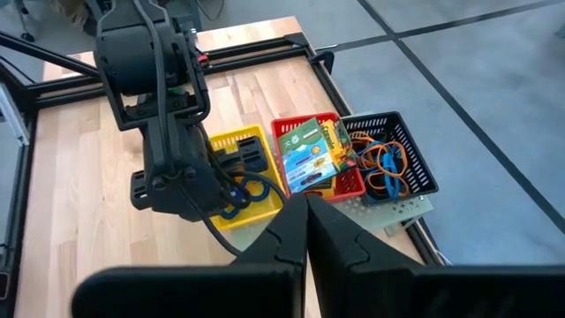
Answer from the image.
Estimate how far the surface at (x=50, y=200) lies from the surface at (x=35, y=37) in the physical scene.
Roughly 2.30 m.
Which has the larger depth value, the surface at (x=35, y=37) or the surface at (x=50, y=200)?
The surface at (x=35, y=37).
How far away from the viewer does the surface at (x=19, y=75) sit?
Roughly 0.72 m.
